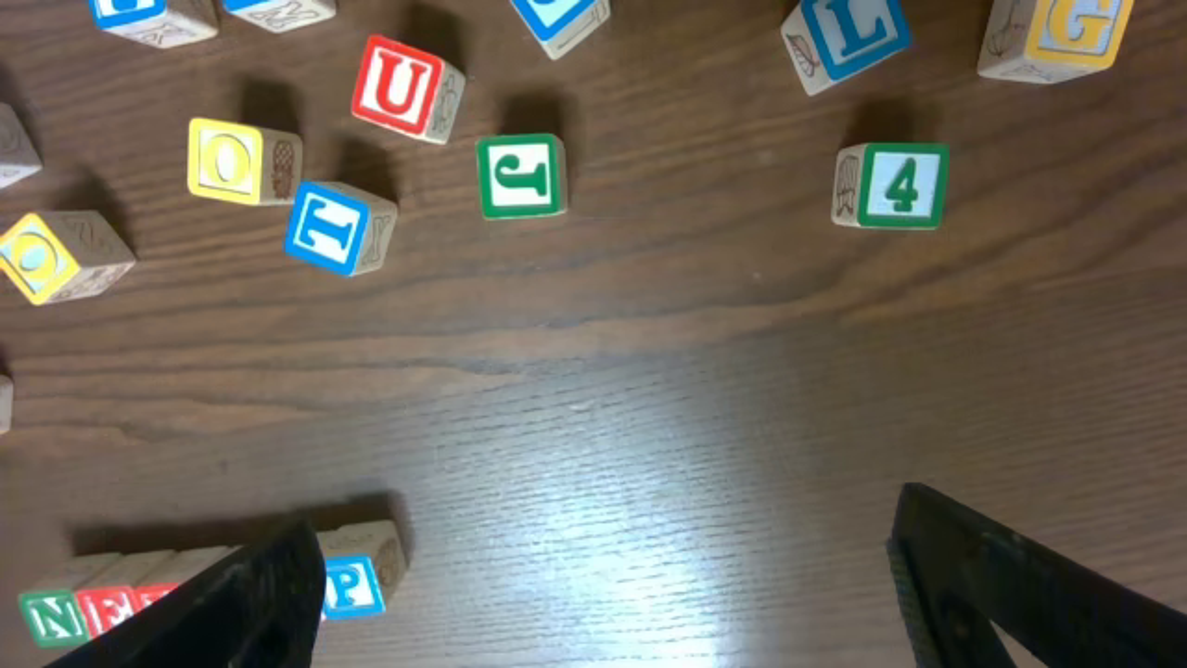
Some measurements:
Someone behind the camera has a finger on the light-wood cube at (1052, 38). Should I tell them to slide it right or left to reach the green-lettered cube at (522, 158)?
left
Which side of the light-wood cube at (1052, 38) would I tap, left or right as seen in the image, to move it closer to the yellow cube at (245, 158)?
right
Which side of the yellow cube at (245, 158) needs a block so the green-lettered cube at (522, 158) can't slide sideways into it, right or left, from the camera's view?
right
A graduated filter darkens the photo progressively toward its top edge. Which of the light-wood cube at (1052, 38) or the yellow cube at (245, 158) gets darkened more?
the light-wood cube
